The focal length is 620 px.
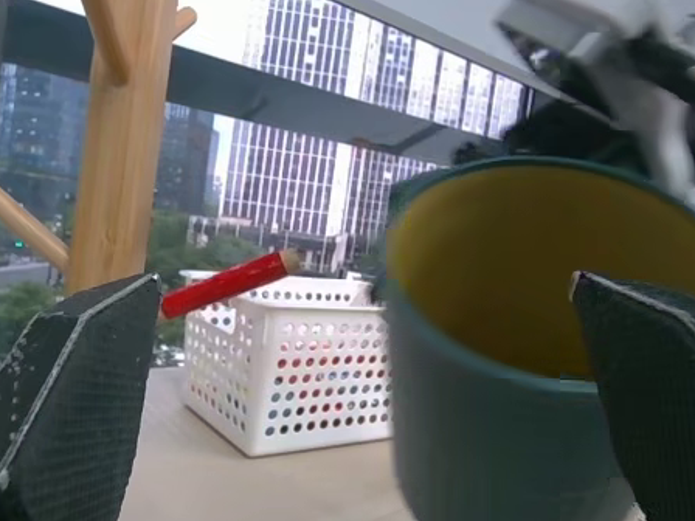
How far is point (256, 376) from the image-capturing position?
50.5 centimetres

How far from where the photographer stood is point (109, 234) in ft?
0.687

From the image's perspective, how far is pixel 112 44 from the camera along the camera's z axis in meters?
0.186

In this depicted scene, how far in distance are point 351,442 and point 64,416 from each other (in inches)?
20.66

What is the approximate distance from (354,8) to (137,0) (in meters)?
0.882

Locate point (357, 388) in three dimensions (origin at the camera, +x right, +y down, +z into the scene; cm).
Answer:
(0.9, 11.6, 55.7)

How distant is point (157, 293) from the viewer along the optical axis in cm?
9.6

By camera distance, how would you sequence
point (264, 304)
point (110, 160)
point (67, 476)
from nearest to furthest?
point (67, 476), point (110, 160), point (264, 304)

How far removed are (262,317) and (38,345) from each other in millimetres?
430

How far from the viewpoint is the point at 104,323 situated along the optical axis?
7.4 cm

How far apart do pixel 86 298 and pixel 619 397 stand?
0.237 ft

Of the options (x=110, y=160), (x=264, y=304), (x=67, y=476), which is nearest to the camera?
(x=67, y=476)

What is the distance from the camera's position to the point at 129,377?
83 millimetres

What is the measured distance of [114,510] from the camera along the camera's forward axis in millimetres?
76

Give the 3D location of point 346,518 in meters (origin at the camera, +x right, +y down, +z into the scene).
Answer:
(-0.001, 0.187, 0.443)

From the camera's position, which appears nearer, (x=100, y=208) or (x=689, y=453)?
(x=689, y=453)

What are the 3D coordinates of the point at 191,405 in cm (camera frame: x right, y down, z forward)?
(-15.6, 14.6, 60.7)

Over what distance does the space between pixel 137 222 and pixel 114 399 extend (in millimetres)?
148

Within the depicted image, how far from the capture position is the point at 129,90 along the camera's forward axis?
20.5 cm

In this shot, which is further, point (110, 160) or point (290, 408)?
point (290, 408)

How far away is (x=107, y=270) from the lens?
0.210m

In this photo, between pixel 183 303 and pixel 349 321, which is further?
pixel 349 321

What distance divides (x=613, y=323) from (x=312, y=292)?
0.551 metres
